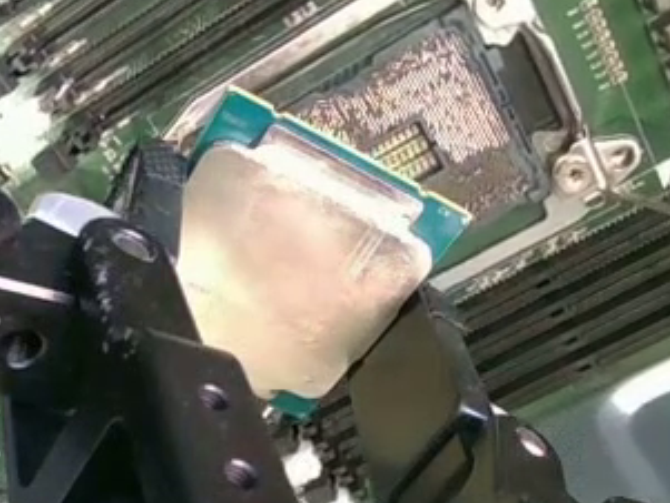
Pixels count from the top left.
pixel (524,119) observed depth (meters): 0.214
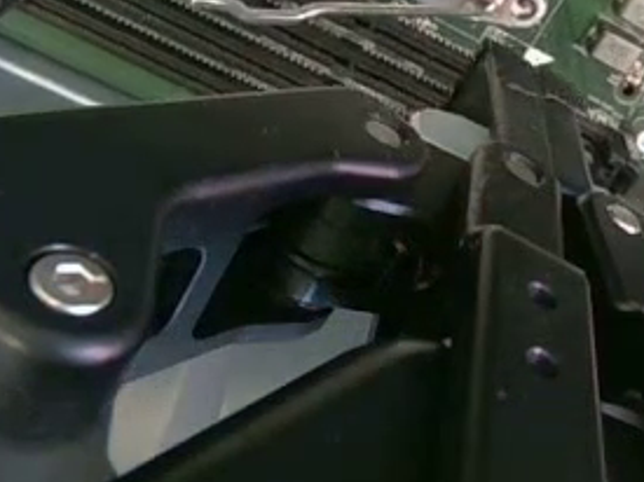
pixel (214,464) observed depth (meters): 0.069
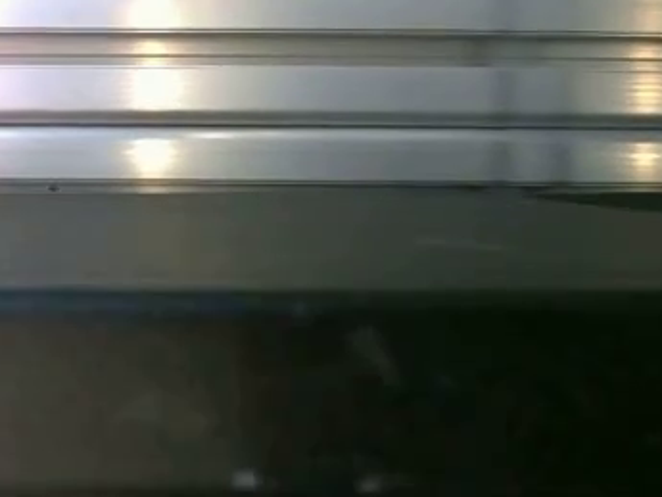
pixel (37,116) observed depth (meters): 0.219
